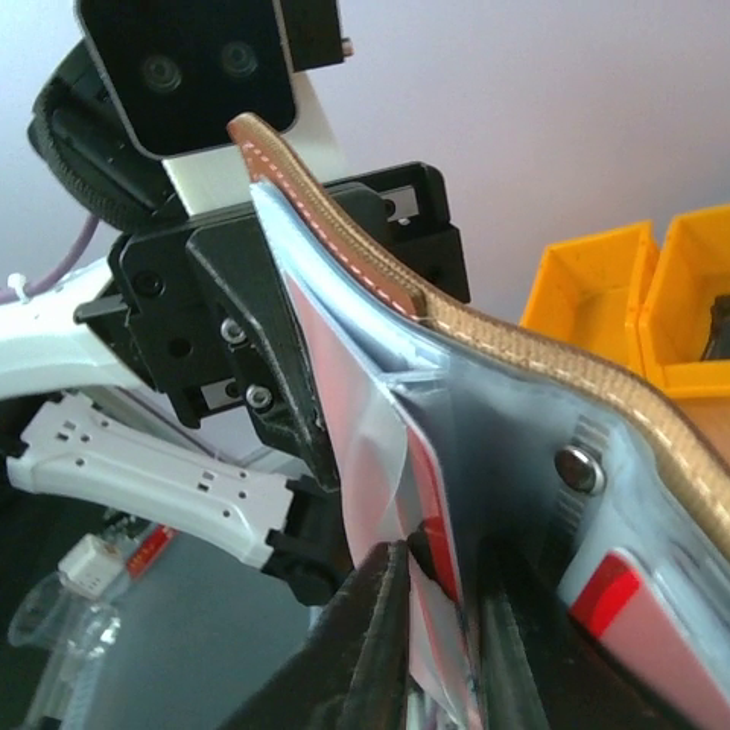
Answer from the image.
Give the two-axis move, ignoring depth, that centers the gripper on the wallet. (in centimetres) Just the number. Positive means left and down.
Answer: -0.5, -2.7
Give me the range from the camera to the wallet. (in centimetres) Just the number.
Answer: 8.3
